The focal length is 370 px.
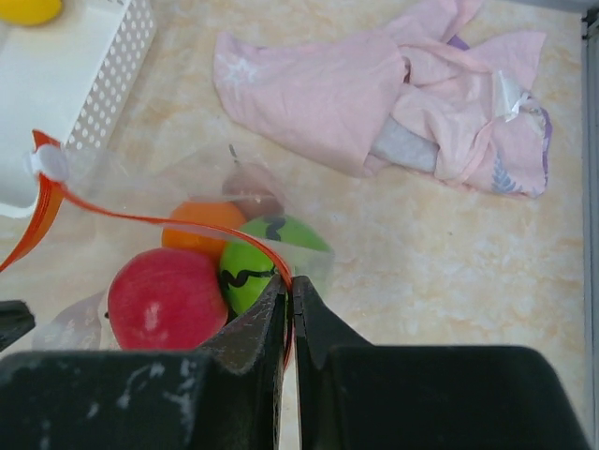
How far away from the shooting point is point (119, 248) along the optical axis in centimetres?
40.9

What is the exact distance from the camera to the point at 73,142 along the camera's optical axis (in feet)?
1.16

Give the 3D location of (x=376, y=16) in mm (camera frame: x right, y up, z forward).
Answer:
(104, 284, 488)

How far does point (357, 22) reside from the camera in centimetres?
48.4

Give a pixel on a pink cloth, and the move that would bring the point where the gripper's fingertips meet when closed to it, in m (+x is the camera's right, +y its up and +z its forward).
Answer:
(356, 83), offset (0.064, 0.172, 0.237)

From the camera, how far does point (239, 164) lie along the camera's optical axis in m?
0.44

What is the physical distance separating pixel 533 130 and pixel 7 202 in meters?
0.61

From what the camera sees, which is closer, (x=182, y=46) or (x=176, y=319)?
(x=176, y=319)

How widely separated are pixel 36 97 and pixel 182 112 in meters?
0.17

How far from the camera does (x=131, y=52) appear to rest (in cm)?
41.0

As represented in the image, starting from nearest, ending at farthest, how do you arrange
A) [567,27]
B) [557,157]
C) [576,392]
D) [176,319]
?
[176,319] → [576,392] → [557,157] → [567,27]

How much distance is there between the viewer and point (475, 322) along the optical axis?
419 mm

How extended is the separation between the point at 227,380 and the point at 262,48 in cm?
49.1

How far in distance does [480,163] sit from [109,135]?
1.383 feet

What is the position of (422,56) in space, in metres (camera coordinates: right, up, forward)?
(0.139, 0.193, 0.410)

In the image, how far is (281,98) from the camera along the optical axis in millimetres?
402

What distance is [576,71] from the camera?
493mm
